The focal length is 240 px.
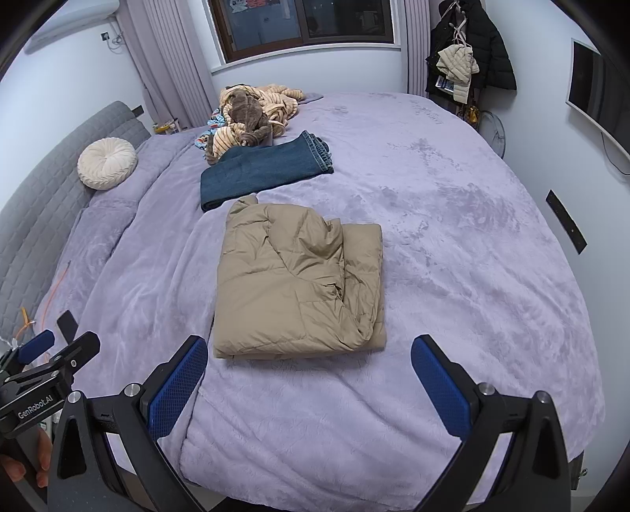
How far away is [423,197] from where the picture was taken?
1.843 ft

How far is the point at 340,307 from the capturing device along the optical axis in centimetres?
33.3

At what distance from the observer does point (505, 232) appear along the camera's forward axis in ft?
1.49

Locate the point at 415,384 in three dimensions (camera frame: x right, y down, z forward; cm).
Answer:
(16.7, 18.2, 32.2)

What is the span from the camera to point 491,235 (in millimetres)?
462

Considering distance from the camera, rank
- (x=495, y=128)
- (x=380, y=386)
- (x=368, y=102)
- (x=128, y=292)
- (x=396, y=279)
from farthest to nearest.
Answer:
(x=495, y=128) > (x=368, y=102) > (x=128, y=292) > (x=396, y=279) > (x=380, y=386)

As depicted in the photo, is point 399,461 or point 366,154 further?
point 366,154

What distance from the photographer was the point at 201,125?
1.66 metres

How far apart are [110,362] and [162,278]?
260 mm

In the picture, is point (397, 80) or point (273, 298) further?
point (397, 80)

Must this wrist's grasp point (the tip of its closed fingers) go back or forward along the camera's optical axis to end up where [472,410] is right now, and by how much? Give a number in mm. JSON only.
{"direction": "back", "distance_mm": 73}

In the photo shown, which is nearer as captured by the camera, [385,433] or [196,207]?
[385,433]

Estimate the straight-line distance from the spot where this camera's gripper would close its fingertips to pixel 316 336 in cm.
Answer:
18.3

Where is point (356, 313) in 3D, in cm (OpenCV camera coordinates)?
(6.8, 6.4, 33.5)

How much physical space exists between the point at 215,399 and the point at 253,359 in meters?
0.11

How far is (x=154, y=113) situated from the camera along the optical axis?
1537 mm

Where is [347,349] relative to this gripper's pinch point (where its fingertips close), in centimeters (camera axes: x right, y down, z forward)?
(4.8, 6.9, 16.8)

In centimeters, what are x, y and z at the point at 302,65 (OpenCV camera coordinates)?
(-4.9, -150.7, 135.4)

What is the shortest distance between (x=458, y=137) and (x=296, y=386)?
1009 millimetres

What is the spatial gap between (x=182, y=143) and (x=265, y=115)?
0.68 meters

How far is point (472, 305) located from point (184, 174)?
3.248 feet

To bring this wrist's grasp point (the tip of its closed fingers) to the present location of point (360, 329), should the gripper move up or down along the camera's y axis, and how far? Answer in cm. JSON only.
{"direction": "down", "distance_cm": 4.4}

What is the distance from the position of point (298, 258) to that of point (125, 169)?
45.62 inches

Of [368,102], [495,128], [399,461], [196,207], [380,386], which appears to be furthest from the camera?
[495,128]

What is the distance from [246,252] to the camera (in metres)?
0.42

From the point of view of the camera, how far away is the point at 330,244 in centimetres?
39.9

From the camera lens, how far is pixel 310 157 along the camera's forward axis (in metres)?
0.71
